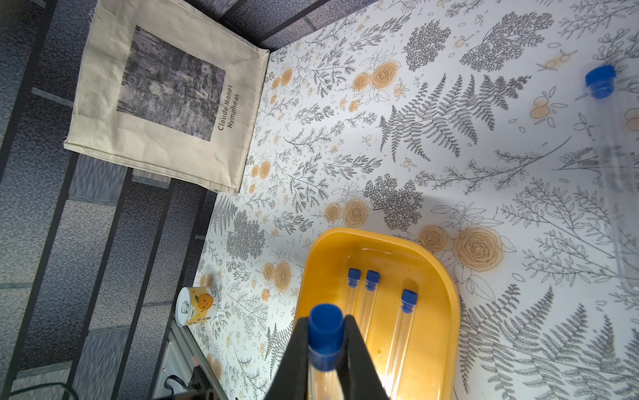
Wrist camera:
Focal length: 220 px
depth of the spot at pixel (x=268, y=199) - 46.2 cm.
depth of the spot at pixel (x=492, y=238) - 21.2 cm.
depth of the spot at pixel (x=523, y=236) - 19.8 cm.
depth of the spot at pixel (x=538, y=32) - 22.0 cm.
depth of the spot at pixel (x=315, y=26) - 49.4 cm.
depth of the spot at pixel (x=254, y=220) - 48.1 cm.
